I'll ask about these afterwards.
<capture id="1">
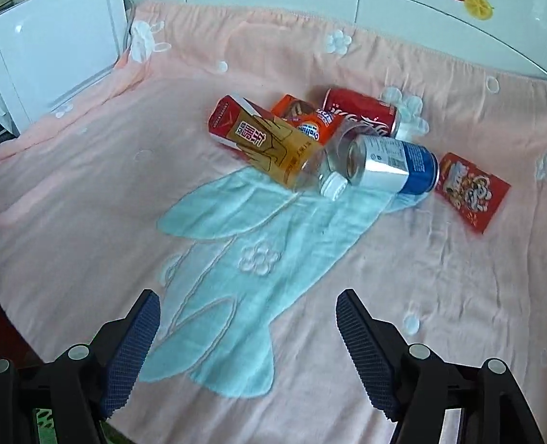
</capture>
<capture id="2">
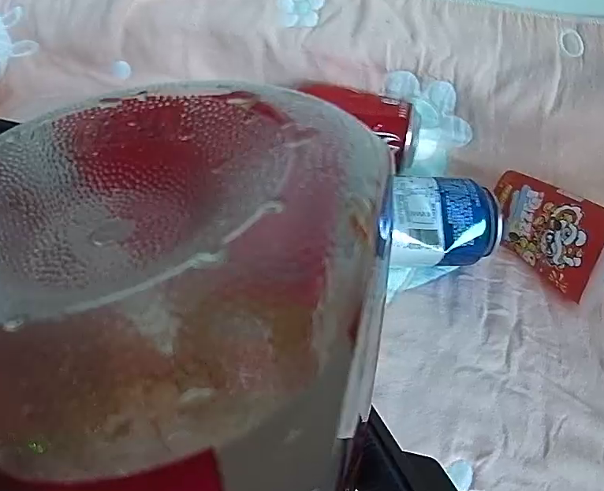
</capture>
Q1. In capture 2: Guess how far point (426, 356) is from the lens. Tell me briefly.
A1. About 30.7 cm from the camera.

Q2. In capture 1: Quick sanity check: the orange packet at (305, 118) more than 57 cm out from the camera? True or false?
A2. False.

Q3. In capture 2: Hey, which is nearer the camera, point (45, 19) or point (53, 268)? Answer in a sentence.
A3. Point (53, 268) is closer.

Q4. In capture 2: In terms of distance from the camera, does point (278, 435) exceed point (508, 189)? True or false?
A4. False.

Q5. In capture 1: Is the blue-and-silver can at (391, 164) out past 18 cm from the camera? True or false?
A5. True.

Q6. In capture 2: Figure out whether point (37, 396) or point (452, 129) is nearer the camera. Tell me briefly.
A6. Point (37, 396), I think.

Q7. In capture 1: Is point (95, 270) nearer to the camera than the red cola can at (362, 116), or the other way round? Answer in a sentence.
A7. Point (95, 270) is closer to the camera.

